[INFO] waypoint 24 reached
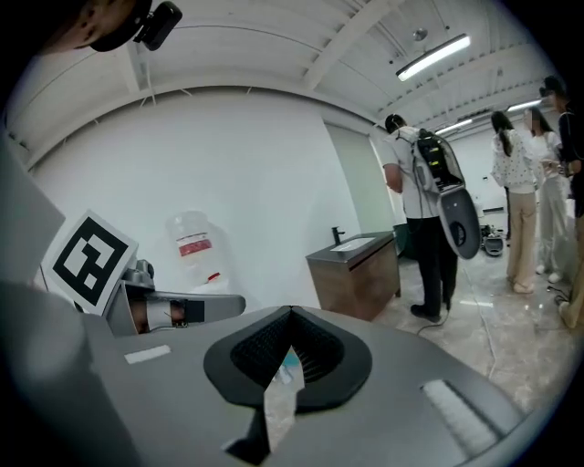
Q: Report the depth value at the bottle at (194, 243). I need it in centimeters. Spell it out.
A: sixty-eight centimetres
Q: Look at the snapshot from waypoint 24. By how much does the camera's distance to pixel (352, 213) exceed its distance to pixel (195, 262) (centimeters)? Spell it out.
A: eighty-seven centimetres
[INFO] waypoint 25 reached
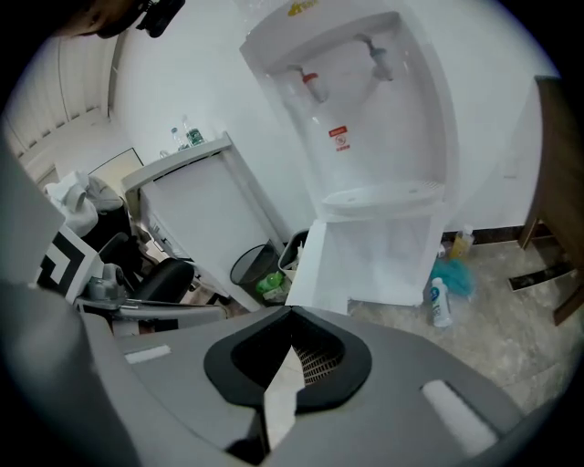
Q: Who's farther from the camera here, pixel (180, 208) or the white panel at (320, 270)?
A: pixel (180, 208)
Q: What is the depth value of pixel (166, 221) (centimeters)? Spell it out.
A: thirty-nine centimetres
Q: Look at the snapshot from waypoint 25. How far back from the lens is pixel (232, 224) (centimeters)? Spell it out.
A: sixty-four centimetres
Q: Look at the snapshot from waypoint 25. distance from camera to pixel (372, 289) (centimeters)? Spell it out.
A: forty-five centimetres
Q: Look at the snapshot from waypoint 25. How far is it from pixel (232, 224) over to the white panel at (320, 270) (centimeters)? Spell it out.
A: fifty-four centimetres
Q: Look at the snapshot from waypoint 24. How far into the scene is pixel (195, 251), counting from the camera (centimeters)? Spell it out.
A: sixty-eight centimetres
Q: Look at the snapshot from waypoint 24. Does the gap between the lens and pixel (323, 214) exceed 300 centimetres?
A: nope
